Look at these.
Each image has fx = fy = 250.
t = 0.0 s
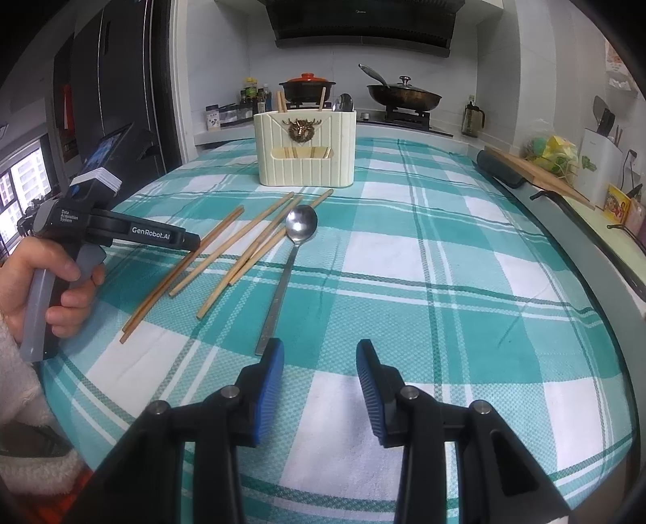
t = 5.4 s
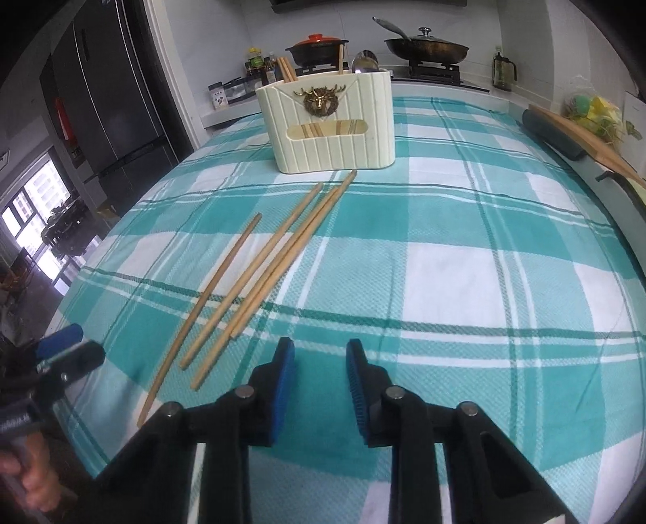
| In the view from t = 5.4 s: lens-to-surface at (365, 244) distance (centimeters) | 20 |
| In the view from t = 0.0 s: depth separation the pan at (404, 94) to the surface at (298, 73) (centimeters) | 29 |
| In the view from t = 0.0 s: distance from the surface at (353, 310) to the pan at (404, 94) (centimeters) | 94 |
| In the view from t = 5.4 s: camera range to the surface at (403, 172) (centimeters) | 27 |
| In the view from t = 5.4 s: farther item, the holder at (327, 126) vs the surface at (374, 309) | holder at (327, 126) |
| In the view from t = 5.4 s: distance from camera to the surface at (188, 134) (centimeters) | 70 |
